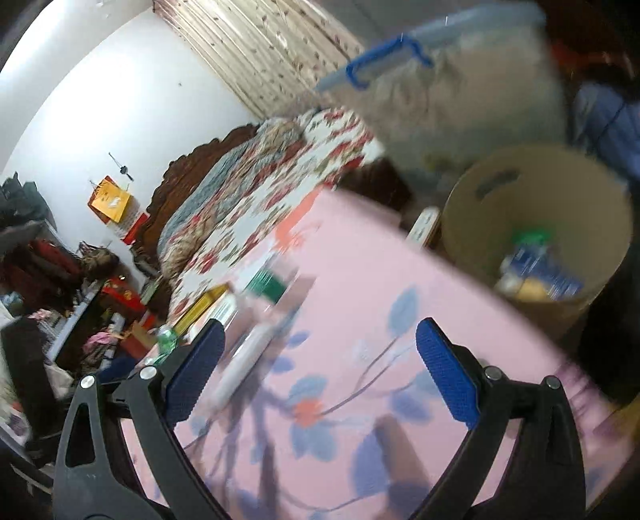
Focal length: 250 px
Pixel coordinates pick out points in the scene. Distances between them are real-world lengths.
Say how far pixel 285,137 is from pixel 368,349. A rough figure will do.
150 cm or so.
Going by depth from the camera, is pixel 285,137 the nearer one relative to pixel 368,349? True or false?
false
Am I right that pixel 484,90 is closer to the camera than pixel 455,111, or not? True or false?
true
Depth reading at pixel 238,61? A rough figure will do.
Around 150 cm.
